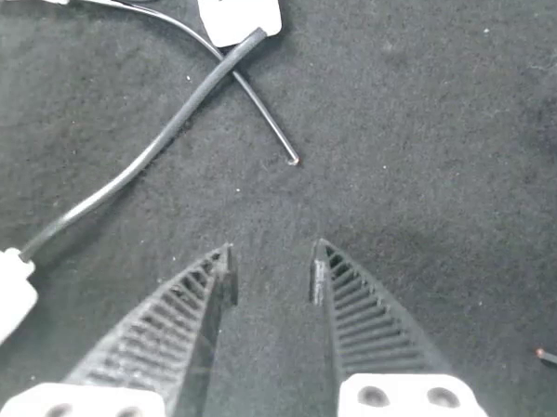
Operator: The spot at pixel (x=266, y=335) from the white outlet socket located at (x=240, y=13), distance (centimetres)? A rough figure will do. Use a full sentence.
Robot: The segment joining the spot at pixel (x=266, y=335) and the white outlet socket located at (x=240, y=13) has a length of 12 cm.
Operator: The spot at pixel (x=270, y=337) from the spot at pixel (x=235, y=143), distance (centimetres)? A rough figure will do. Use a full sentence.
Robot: The segment joining the spot at pixel (x=270, y=337) and the spot at pixel (x=235, y=143) has a length of 8 cm.
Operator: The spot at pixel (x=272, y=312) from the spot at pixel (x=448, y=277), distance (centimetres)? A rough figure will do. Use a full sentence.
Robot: The segment joining the spot at pixel (x=272, y=312) and the spot at pixel (x=448, y=277) has a length of 7 cm.
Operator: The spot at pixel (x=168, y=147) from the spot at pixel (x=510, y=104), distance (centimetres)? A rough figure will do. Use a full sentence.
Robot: The segment joining the spot at pixel (x=168, y=147) and the spot at pixel (x=510, y=104) has a length of 14 cm.
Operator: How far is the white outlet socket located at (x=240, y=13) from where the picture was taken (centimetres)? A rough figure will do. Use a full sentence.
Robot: The white outlet socket located at (x=240, y=13) is at a depth of 16 cm.
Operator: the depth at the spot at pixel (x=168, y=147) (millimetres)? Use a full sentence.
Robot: Seen from the camera, the spot at pixel (x=168, y=147) lies at a depth of 176 mm.
